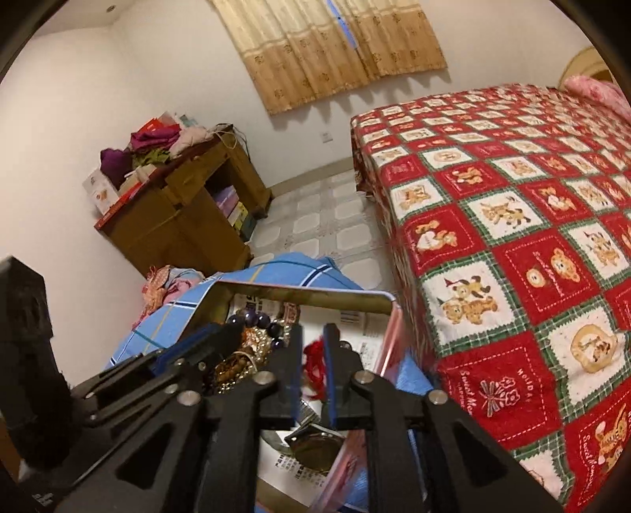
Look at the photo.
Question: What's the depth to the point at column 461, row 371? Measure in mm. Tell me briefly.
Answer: The camera is 145 mm from the point at column 461, row 371.

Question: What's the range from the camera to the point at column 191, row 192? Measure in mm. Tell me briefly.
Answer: Close to 1041 mm.

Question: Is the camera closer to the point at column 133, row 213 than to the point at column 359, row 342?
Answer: No.

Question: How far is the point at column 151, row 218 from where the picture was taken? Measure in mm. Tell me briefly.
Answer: Somewhere near 981 mm.

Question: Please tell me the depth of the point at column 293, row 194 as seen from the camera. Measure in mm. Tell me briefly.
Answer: It's roughly 2022 mm from the lens.

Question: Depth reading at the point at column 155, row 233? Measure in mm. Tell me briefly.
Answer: The depth is 1040 mm.

